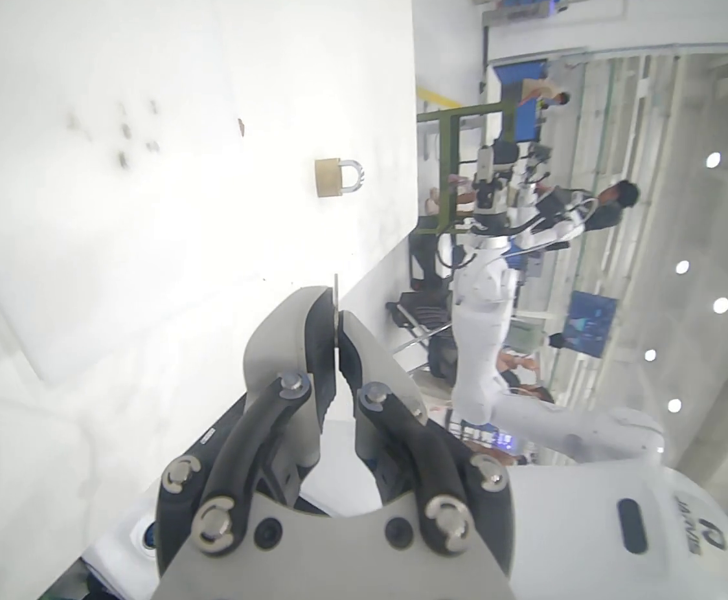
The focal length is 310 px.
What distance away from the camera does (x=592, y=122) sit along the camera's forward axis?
4.463m

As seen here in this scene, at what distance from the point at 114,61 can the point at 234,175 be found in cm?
11.3

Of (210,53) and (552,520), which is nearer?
(210,53)

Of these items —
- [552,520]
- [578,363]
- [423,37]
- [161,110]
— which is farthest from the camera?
[578,363]

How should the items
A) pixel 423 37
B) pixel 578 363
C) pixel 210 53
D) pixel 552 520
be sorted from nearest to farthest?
1. pixel 210 53
2. pixel 552 520
3. pixel 423 37
4. pixel 578 363

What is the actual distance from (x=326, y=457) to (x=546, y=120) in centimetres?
578.5

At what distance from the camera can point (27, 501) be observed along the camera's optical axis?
0.483 ft

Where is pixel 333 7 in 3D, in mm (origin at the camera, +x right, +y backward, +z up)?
(-37, -386, 371)

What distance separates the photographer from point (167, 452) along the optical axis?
0.774 feet

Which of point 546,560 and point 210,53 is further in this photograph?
point 546,560

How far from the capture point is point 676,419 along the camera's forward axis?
4043mm

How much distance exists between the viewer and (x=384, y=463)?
0.275 feet

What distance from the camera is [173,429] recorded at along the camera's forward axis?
0.786ft

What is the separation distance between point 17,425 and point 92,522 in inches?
3.64

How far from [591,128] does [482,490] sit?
6.010 m

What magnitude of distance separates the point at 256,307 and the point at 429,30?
3465 mm

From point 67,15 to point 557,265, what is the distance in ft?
19.877

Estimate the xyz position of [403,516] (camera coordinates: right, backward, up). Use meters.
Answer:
(0.008, -0.060, -0.044)

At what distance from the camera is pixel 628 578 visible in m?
0.282

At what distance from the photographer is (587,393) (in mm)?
5311

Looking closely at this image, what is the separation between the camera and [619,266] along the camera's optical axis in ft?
15.825

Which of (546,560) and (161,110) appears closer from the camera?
(161,110)

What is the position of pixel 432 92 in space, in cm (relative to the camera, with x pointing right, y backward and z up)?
(65.9, -301.7, 197.6)
